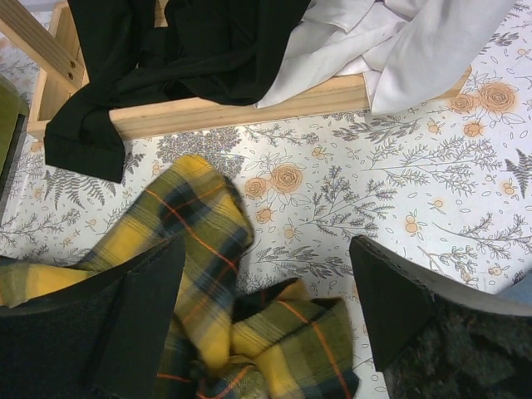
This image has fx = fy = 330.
Compared with the jaws, the fabric @ x=219, y=51 is off to the left.
The Euclidean distance from the gripper fingertips to the plaid shirt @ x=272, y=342 is 0.178m.
